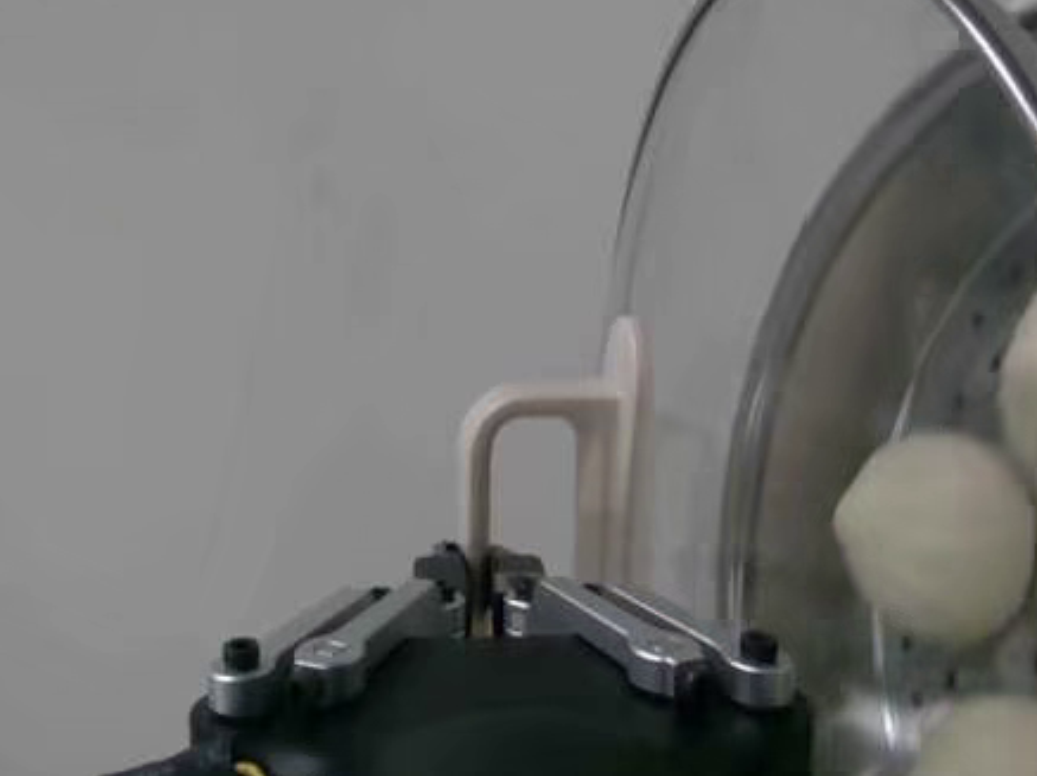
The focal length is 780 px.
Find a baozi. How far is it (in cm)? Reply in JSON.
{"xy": [936, 532], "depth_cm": 27.1}
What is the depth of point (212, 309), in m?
0.514
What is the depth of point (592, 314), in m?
0.514
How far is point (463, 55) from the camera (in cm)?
50.9
